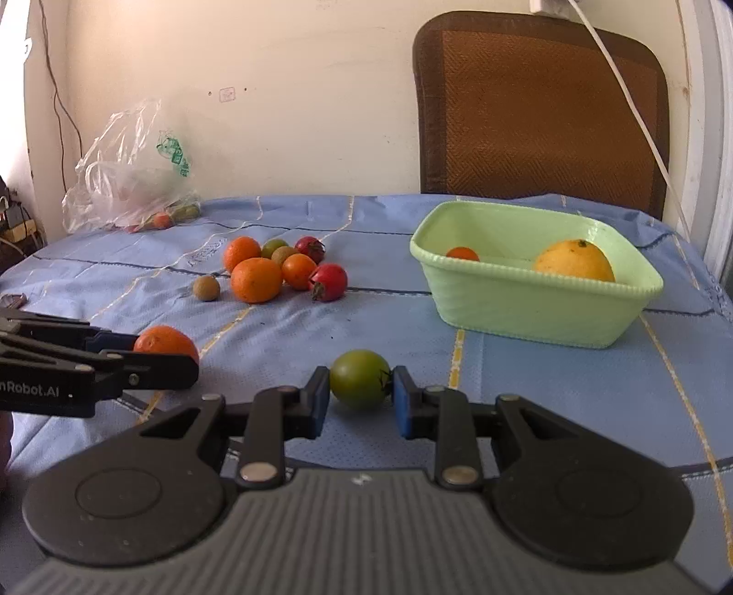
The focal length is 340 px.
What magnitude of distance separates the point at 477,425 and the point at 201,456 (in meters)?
0.070

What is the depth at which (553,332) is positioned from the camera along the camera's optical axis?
0.608 feet

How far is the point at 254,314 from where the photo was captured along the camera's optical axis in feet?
0.804

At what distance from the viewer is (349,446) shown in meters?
0.143

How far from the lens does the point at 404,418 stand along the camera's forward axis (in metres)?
0.099

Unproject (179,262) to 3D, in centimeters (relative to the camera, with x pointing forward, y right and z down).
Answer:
(35.2, -20.6, -3.8)

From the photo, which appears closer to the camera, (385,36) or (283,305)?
(283,305)

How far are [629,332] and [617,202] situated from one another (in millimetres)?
293

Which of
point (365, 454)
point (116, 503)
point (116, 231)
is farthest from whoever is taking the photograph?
point (116, 231)

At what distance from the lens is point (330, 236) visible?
15.52 inches

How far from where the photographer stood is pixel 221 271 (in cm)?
32.2

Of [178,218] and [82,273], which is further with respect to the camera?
[178,218]

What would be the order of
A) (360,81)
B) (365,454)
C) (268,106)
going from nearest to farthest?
1. (365,454)
2. (360,81)
3. (268,106)

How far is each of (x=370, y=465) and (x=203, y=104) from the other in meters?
0.612

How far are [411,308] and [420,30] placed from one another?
1.200 feet

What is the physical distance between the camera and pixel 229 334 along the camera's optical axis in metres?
0.223

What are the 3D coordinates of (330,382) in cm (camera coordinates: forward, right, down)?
(13.8, -1.2, 3.6)

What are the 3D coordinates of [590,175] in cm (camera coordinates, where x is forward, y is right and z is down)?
(36.9, 31.6, -16.4)

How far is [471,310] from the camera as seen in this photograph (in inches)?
7.91

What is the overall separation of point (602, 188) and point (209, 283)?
49.4 cm

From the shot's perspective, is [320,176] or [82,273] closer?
[82,273]

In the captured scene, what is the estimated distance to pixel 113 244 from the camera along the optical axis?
0.455m

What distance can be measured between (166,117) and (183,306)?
469 millimetres
